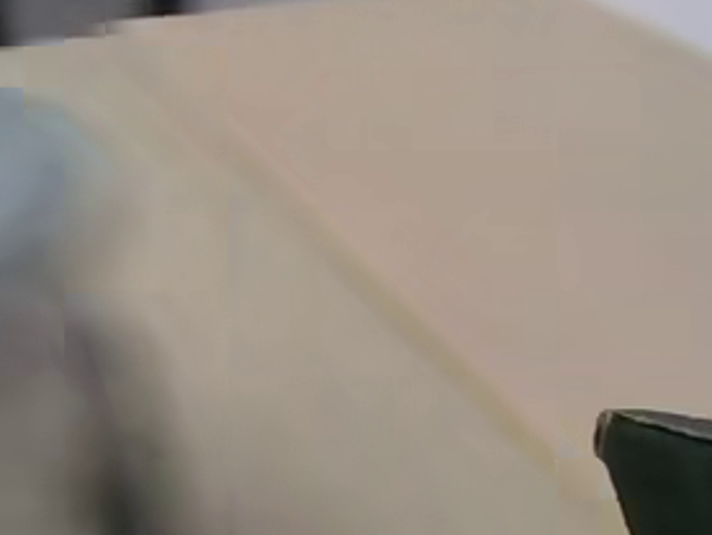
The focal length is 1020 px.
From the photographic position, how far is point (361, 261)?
496 millimetres

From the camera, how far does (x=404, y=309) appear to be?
469 mm

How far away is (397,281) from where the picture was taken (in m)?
0.486

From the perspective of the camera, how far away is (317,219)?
0.521 meters
